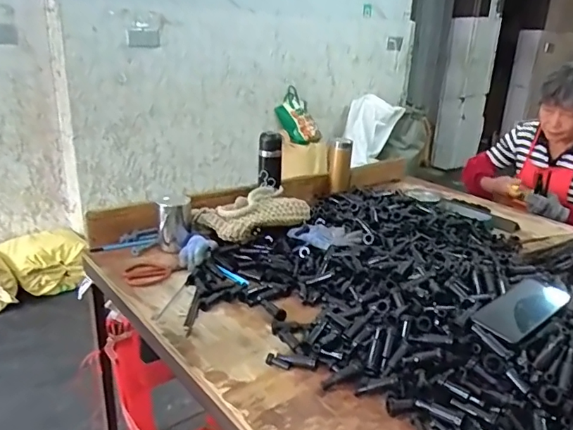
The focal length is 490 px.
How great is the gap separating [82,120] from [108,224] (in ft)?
4.472

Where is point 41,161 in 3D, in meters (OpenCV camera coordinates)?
(-1.305, -0.283, 2.614)

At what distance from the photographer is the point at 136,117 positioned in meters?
2.484

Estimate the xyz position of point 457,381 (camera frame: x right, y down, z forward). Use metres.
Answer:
(0.240, 0.232, 0.688)

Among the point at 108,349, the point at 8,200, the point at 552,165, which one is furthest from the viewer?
the point at 8,200

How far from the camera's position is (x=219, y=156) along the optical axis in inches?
111.57

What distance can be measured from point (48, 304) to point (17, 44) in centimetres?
119.4

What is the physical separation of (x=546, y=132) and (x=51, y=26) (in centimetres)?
212.5

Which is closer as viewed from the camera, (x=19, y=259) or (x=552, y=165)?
(x=552, y=165)

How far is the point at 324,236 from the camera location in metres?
1.107

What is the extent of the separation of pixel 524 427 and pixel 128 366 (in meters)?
0.876

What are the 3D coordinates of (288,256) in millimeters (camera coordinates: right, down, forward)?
(4, 89, 1049)

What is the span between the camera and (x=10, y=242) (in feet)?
8.016

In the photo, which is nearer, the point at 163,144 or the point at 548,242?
the point at 548,242

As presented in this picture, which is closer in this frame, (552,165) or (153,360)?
(153,360)

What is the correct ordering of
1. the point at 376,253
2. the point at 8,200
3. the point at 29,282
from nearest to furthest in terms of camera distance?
the point at 376,253 → the point at 29,282 → the point at 8,200

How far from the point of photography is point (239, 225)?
3.499 feet

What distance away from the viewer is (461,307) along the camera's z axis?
76.2cm

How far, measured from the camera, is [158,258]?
1087mm

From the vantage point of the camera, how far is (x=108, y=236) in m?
1.144

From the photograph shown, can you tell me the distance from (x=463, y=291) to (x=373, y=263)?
20.8cm

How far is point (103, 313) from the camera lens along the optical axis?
1195 mm
